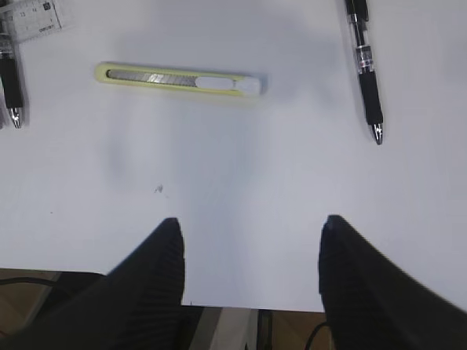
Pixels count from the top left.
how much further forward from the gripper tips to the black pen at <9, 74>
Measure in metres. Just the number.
0.201

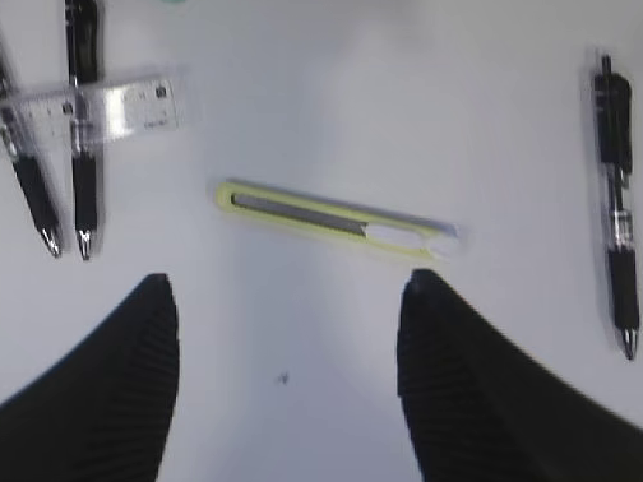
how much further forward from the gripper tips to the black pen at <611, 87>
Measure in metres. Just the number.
0.185

